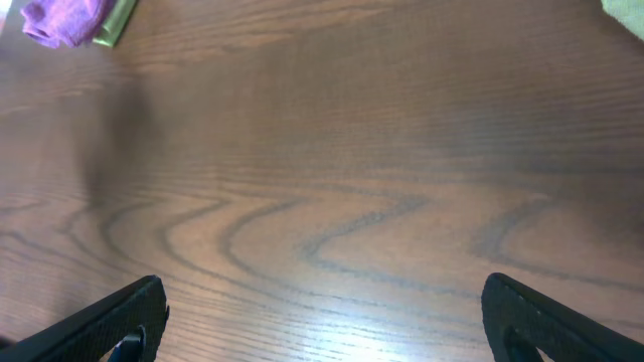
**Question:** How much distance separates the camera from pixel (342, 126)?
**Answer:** 29.6 centimeters

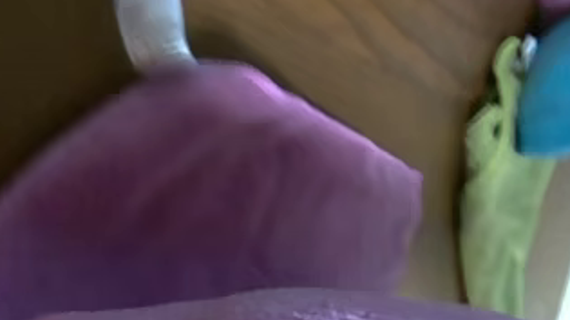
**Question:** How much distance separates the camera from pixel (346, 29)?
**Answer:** 28.9 centimeters

